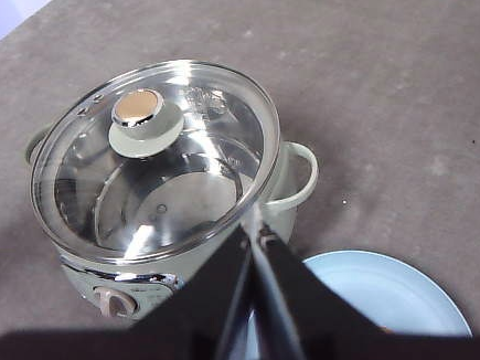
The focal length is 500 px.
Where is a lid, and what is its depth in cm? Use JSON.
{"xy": [146, 196], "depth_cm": 58.2}
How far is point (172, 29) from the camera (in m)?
0.833
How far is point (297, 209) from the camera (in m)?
0.510
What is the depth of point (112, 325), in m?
0.506
